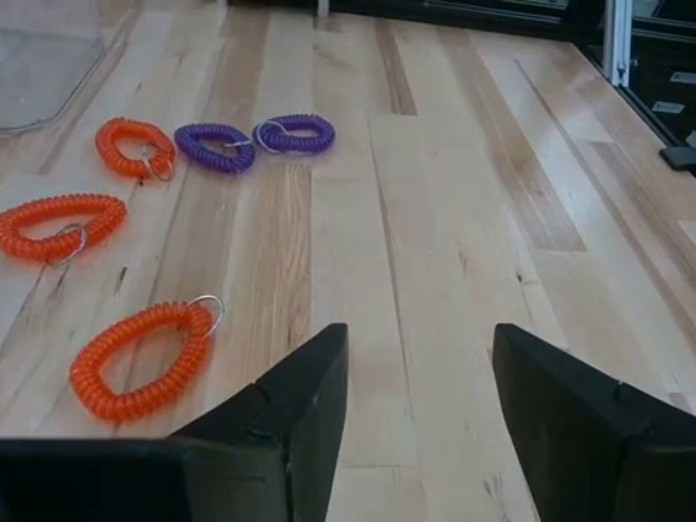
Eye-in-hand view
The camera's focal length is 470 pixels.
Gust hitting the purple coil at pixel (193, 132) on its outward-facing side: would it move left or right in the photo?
right
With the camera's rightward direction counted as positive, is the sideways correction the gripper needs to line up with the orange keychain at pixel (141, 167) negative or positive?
negative
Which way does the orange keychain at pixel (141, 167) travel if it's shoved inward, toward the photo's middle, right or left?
right
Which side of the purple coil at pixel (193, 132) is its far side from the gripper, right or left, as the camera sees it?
left
